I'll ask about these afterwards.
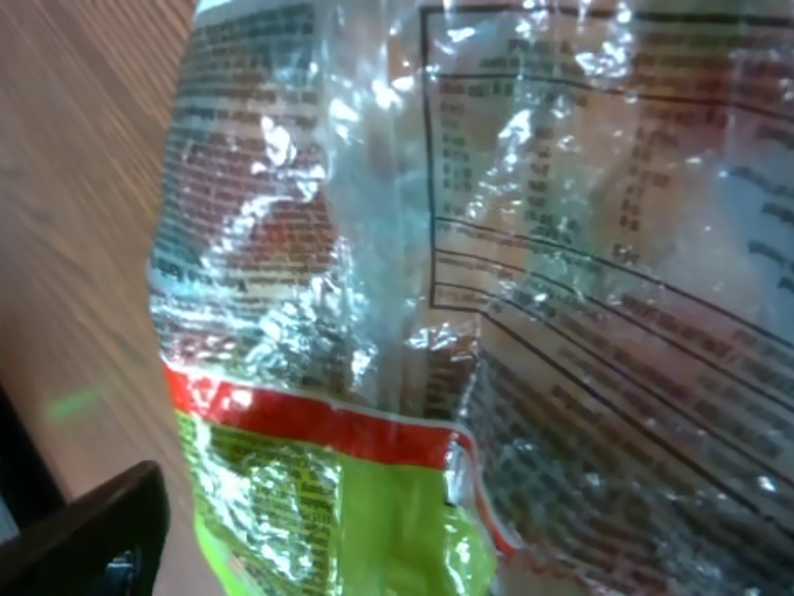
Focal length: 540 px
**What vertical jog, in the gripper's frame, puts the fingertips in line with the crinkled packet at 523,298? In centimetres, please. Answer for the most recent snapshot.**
3.7 centimetres up.

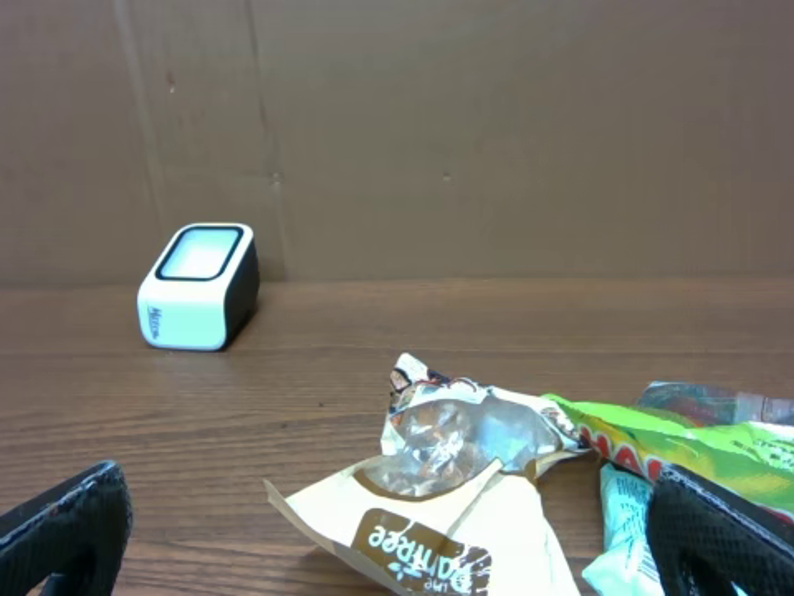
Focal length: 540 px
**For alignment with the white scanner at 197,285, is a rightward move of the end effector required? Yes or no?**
No.

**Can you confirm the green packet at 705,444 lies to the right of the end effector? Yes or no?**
Yes.

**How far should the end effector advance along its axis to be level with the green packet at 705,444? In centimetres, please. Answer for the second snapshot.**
About 14.1 centimetres.

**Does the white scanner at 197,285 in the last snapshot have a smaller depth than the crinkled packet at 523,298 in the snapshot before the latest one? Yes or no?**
No.

